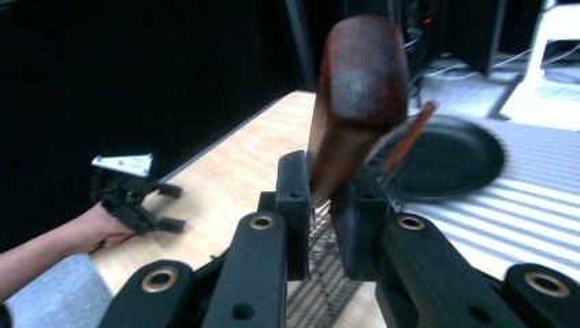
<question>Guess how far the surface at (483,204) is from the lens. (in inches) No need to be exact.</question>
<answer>About 15 inches from the camera.</answer>
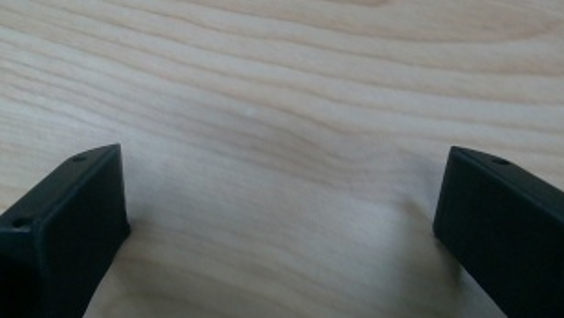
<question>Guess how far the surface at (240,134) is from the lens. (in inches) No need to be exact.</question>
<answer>About 5 inches from the camera.</answer>
